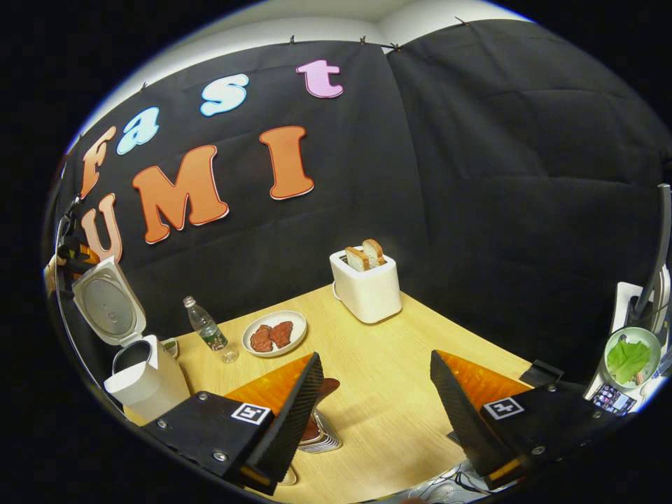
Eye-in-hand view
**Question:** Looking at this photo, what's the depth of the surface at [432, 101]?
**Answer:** approximately 26 inches

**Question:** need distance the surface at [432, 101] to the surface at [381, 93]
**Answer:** approximately 9 inches

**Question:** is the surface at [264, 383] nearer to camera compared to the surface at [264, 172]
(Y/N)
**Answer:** Y

